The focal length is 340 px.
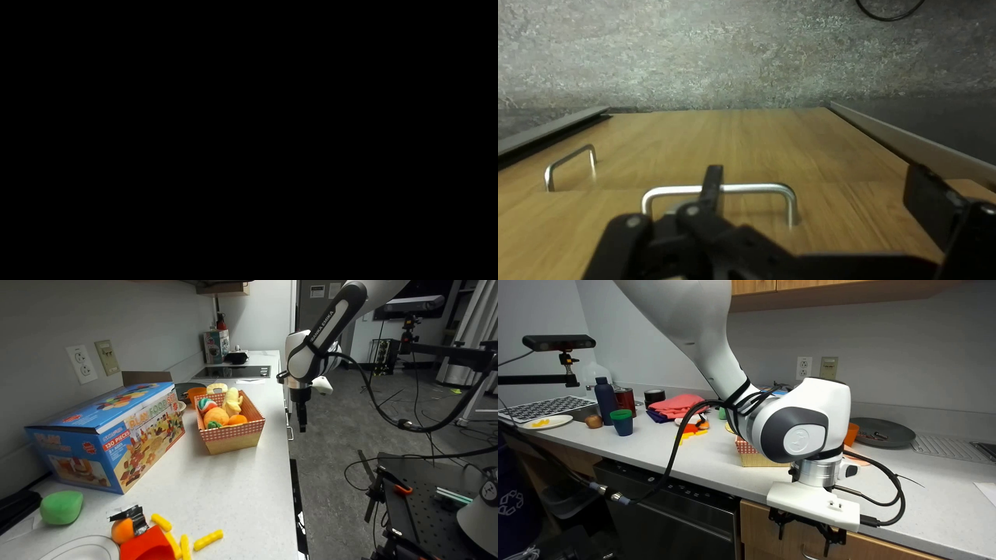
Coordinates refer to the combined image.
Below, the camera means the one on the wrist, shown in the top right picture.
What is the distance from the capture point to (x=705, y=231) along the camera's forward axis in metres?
0.103

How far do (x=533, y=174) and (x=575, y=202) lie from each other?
19.2cm

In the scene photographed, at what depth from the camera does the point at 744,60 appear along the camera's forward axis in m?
0.958

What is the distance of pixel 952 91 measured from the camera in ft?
3.221

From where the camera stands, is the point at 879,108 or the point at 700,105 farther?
the point at 700,105

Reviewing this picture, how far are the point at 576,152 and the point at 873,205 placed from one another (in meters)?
0.347

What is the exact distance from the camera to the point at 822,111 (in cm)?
82.4

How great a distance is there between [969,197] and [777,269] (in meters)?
0.265

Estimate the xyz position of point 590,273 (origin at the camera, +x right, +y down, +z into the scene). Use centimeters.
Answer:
(-4.0, 3.4, 8.8)

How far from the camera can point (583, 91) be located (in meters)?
0.973

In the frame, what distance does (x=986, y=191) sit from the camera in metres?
0.289

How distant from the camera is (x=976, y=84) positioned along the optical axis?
3.202 ft

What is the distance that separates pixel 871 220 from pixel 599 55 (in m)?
0.914

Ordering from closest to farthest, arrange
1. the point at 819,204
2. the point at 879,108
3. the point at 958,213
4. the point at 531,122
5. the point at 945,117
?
the point at 958,213, the point at 819,204, the point at 945,117, the point at 879,108, the point at 531,122

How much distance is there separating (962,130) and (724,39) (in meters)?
0.659

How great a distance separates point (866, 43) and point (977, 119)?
18.51 inches

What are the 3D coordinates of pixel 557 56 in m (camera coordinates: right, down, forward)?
(-0.533, -0.234, 0.948)

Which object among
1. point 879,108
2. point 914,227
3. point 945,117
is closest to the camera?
point 914,227

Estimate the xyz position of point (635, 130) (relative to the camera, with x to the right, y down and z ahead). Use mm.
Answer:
(-223, -19, 676)

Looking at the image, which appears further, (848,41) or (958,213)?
(848,41)

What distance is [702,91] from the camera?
0.980m

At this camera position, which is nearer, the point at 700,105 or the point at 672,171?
the point at 672,171

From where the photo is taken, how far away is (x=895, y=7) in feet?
3.021
